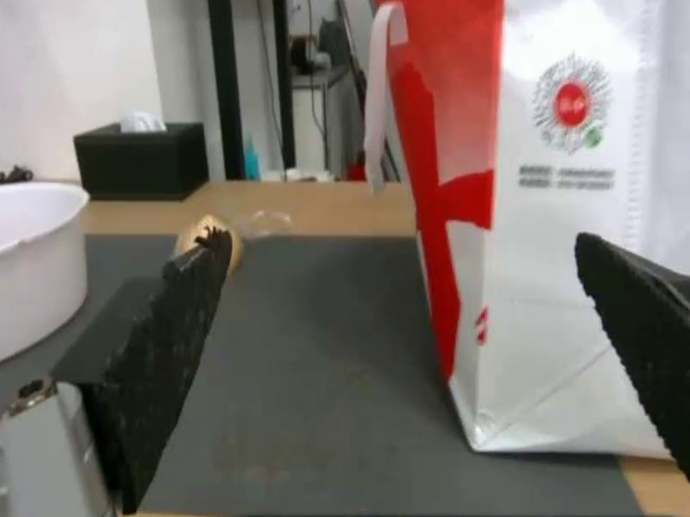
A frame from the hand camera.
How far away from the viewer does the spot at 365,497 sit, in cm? About 29.6 cm.
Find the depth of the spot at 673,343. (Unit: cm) The camera is 8.3 cm from the spot at 673,343.
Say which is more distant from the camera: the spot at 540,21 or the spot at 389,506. The farther one is the spot at 389,506.
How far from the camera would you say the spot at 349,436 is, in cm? The camera is 33.8 cm from the spot at 349,436.
